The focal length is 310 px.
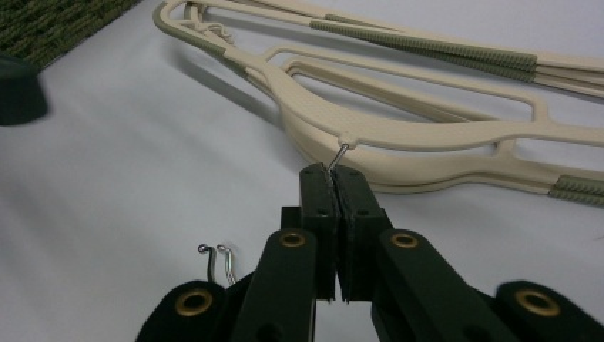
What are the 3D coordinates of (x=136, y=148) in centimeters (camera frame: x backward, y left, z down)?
(-21.8, 11.7, -1.5)

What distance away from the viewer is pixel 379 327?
0.072 m

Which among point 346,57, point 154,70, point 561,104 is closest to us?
point 561,104

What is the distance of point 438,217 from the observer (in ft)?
0.533

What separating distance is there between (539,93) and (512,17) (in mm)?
73

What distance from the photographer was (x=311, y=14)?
0.260 metres

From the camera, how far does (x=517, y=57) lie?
19.4 cm

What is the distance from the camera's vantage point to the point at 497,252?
5.89 inches

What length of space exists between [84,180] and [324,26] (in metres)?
0.210

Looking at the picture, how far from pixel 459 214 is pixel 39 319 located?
0.763ft

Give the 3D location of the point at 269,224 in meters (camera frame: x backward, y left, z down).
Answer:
(-0.175, 0.018, 0.030)

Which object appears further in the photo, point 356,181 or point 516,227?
point 516,227

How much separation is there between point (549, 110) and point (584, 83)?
1.11 inches

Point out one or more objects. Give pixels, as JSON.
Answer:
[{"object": "top hanger", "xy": [428, 136]}]

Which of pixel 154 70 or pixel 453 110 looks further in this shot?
pixel 154 70

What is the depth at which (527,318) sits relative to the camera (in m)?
0.051

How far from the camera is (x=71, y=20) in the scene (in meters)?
0.278

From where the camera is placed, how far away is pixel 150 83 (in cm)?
25.0
